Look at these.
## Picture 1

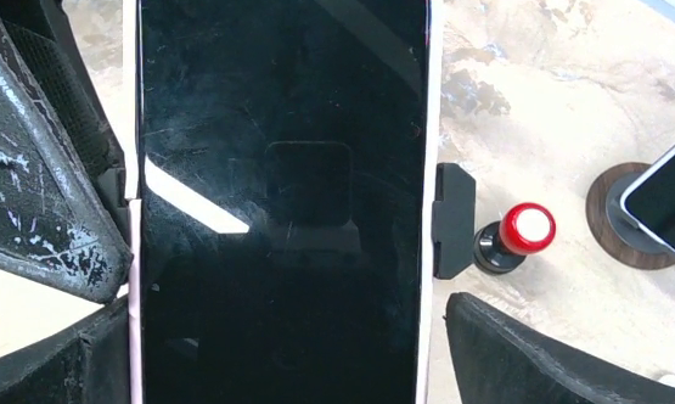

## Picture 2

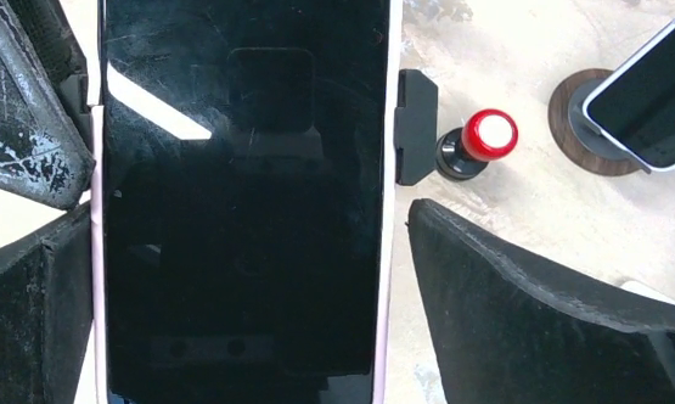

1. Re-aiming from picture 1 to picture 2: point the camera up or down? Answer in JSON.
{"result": "down"}
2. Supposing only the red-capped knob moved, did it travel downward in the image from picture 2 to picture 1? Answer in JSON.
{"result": "yes"}
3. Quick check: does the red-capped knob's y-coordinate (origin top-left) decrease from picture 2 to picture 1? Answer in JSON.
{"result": "no"}
